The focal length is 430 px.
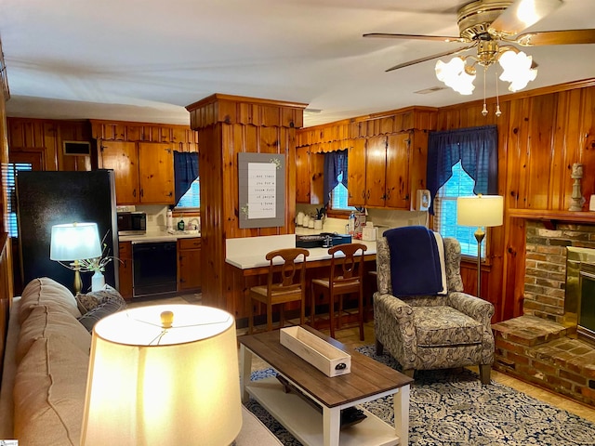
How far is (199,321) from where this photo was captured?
0.99m

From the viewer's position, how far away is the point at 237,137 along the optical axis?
4.17 m

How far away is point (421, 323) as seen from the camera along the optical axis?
10.6ft

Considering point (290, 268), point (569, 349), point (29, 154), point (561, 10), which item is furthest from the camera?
point (29, 154)

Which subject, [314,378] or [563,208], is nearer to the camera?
[314,378]

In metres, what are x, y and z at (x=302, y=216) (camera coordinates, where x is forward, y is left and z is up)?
(6.92, -0.08, 0.10)

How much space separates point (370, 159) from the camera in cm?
537

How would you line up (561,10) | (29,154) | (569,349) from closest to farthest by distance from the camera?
(561,10)
(569,349)
(29,154)

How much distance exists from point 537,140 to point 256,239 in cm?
281

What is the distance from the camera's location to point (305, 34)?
2420mm

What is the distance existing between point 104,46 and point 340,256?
2.81 metres

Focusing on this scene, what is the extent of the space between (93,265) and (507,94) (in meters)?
4.00

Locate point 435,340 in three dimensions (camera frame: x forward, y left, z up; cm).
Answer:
(317, -102, -87)

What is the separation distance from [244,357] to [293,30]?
206 centimetres

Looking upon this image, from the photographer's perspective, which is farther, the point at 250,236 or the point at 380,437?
the point at 250,236

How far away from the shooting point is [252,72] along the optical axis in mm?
3230

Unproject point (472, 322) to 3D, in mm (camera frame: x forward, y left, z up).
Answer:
(3264, -1331, -759)

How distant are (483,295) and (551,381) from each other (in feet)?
4.35

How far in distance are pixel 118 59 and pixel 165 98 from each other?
126cm

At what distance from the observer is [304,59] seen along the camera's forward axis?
2889 millimetres

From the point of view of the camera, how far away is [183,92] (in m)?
3.88

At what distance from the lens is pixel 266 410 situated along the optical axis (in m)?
2.67
